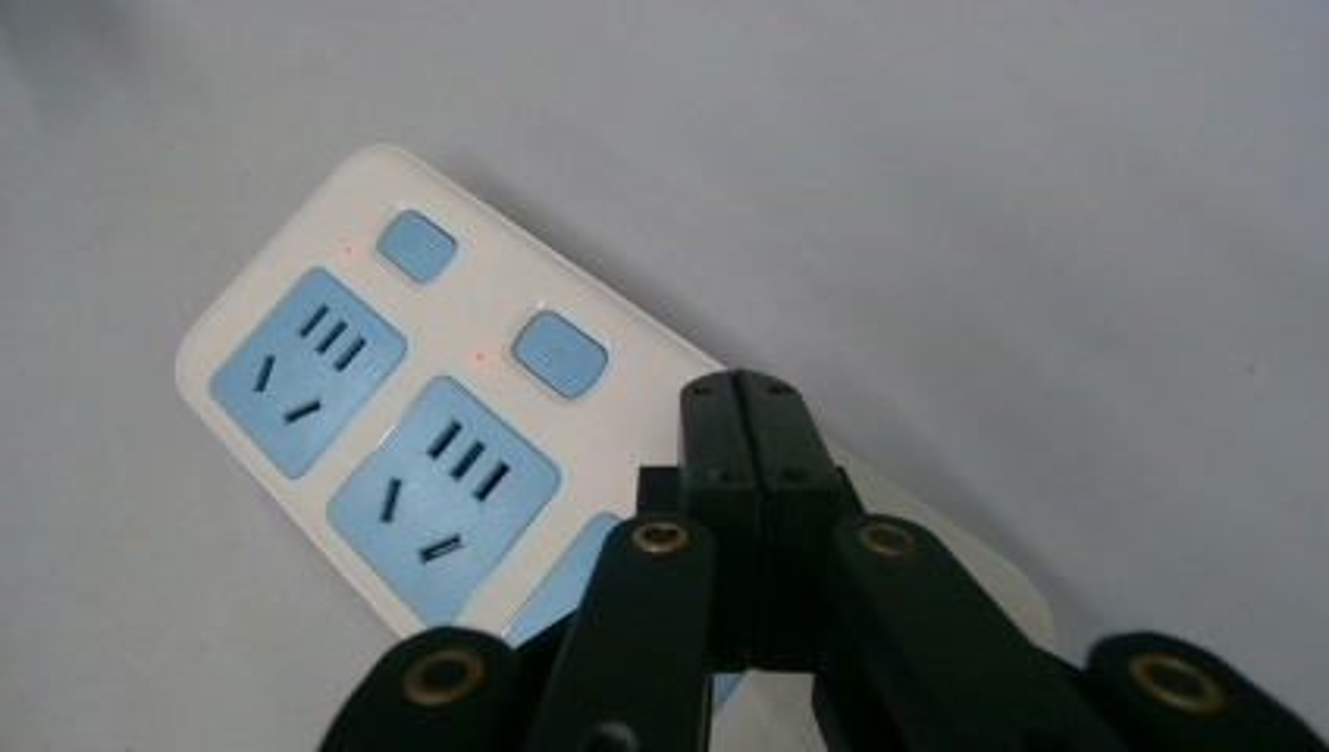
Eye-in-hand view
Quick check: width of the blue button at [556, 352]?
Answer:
0.4 inches
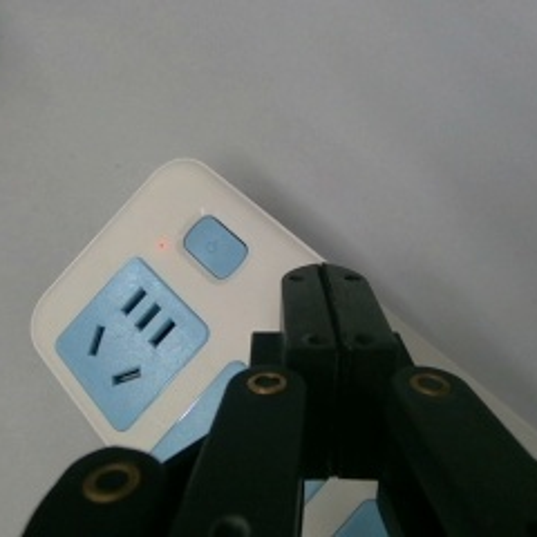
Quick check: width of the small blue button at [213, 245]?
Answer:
0.4 inches
